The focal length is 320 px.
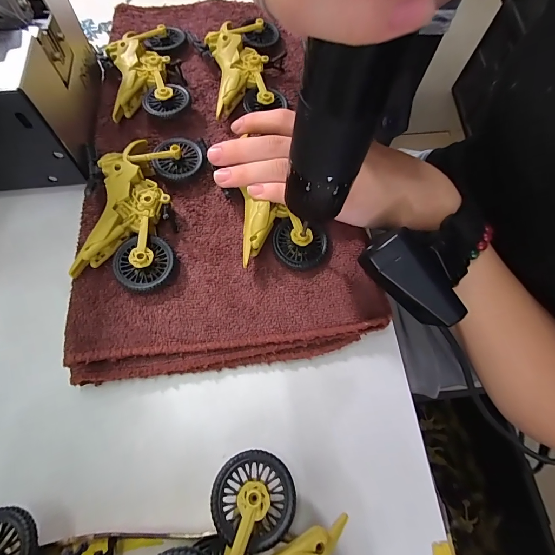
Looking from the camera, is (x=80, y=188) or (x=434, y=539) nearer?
(x=434, y=539)

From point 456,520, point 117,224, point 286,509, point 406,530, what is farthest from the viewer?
point 456,520

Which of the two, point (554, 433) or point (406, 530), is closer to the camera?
point (406, 530)

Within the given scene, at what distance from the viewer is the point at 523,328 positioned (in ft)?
0.768

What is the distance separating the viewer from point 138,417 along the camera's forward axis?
0.590ft

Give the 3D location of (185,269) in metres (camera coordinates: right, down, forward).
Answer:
(-0.061, -0.005, 0.212)

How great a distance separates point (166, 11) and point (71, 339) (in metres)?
0.330

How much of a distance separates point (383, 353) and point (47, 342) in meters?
0.210

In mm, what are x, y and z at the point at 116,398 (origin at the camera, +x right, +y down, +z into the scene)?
(-94, 70, 184)

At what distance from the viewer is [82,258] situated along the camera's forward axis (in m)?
0.193

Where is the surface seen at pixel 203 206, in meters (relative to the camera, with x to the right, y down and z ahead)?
(-0.055, -0.052, 0.232)

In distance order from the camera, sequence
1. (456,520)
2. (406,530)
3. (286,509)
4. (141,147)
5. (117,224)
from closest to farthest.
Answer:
(286,509) < (406,530) < (117,224) < (141,147) < (456,520)

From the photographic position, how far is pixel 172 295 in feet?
0.668

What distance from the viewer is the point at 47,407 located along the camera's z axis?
18.0cm

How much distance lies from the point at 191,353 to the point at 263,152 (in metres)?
0.137

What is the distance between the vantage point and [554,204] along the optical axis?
0.243 meters

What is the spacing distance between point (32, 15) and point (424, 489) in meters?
0.362

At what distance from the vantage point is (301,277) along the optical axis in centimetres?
21.3

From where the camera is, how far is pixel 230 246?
21.9 centimetres

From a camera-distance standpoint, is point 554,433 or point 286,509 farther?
point 554,433

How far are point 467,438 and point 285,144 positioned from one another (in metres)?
0.880

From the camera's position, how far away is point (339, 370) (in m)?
0.196

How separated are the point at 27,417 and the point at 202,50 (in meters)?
0.299
